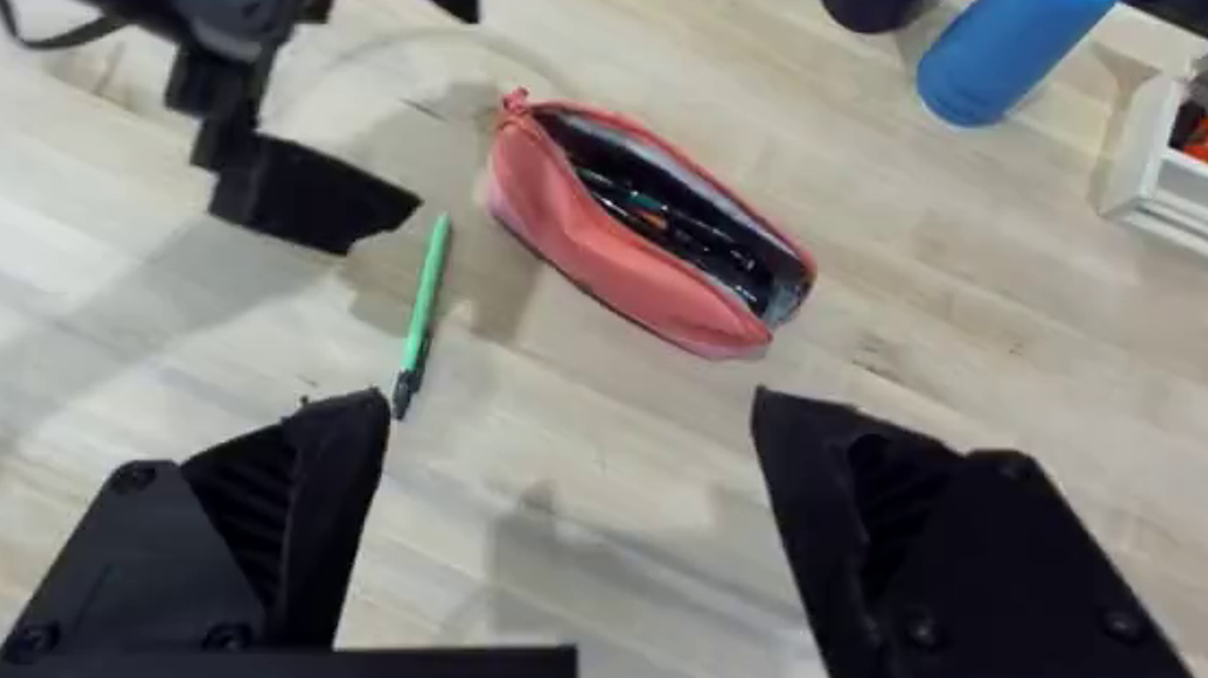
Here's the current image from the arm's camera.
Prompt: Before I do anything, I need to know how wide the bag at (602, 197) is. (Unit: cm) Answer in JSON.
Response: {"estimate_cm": 10.4}

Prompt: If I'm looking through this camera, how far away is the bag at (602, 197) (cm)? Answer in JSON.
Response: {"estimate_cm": 50.0}

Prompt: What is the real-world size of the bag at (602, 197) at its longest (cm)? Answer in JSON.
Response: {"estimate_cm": 21.4}

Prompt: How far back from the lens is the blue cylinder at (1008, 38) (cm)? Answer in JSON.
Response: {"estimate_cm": 51.3}

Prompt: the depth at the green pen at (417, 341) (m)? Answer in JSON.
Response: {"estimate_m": 0.539}

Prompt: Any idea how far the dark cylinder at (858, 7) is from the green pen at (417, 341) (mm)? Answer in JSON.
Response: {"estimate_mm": 404}

